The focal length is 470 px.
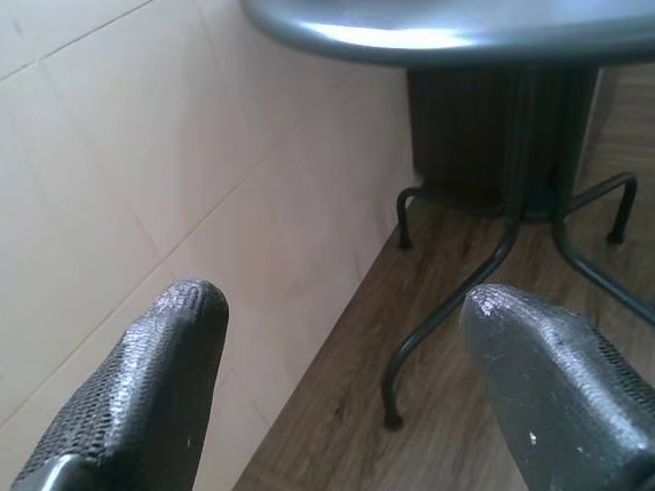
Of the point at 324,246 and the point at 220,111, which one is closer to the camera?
the point at 220,111

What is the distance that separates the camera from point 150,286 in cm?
53.3

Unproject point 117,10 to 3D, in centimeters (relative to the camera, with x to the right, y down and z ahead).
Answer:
(-19.6, -21.8, 43.0)

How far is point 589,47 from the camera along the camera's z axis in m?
0.26

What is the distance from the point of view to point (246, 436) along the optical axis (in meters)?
0.79

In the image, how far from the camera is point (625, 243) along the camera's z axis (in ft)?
3.27

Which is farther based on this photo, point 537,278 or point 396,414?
point 537,278

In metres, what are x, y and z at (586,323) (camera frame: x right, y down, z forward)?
(0.041, 0.012, 0.075)

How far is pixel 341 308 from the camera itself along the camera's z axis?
3.288 ft

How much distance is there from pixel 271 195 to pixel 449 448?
0.51m

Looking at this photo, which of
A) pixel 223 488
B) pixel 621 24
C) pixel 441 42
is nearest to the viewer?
pixel 621 24

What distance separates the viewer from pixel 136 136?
47.8 cm

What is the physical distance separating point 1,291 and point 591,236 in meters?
1.07

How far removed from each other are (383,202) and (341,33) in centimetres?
75.1

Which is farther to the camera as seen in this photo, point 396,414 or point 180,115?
point 396,414

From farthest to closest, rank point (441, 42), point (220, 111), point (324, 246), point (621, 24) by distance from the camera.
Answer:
1. point (324, 246)
2. point (220, 111)
3. point (441, 42)
4. point (621, 24)

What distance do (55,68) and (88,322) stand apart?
245mm

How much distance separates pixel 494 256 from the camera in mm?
757

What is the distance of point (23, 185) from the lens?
392 millimetres

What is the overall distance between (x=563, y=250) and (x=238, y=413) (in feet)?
1.93

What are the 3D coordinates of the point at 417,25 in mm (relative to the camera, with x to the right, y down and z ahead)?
(59, -145, 310)

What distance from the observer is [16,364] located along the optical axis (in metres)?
0.42

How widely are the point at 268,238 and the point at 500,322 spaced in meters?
0.65
